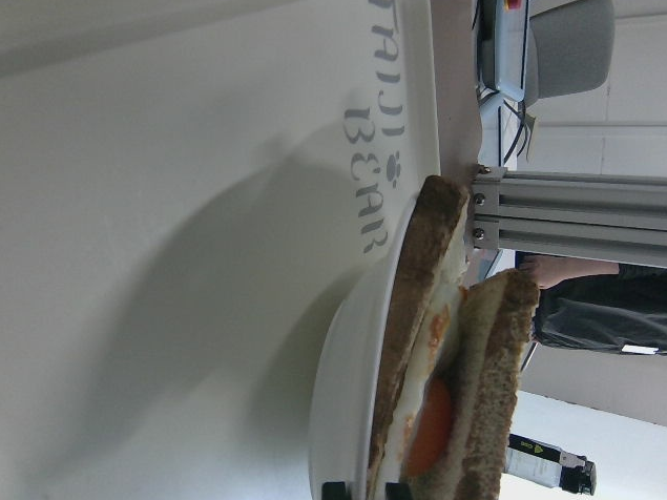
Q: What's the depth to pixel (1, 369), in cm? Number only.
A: 11.0
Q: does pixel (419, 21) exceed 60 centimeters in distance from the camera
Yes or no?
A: no
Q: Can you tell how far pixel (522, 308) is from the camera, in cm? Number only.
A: 19.0
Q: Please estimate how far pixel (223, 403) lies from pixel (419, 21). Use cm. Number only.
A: 22.0
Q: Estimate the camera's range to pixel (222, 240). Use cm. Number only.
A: 16.8
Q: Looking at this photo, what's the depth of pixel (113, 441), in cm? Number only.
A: 13.9
